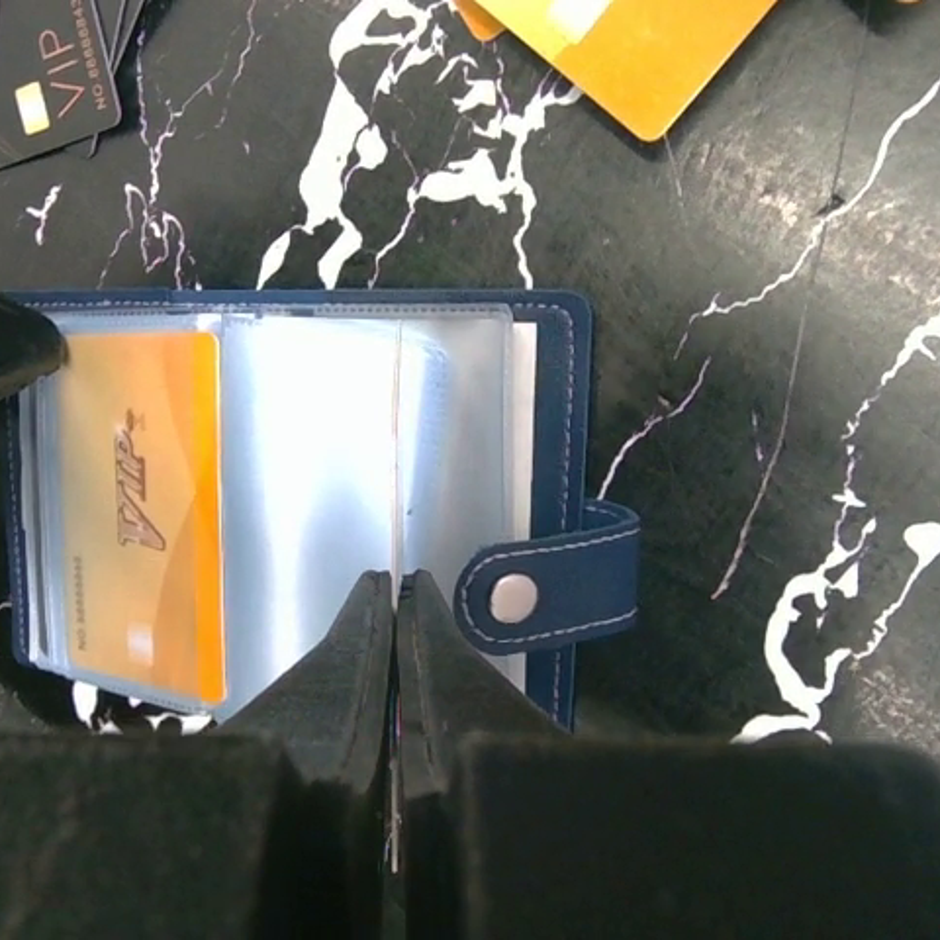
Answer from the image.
Carrying the orange credit card located at (x=138, y=382) to the navy blue folding card holder located at (x=563, y=568) means a horizontal move to the right in the frame.
If the robot picked up the navy blue folding card holder located at (x=563, y=568), it would carry it to the black card marked VIP located at (x=55, y=106) by moving it to the left in the frame.
The vertical direction in the picture that takes the orange credit card located at (x=138, y=382) to the navy blue folding card holder located at (x=563, y=568) is down.
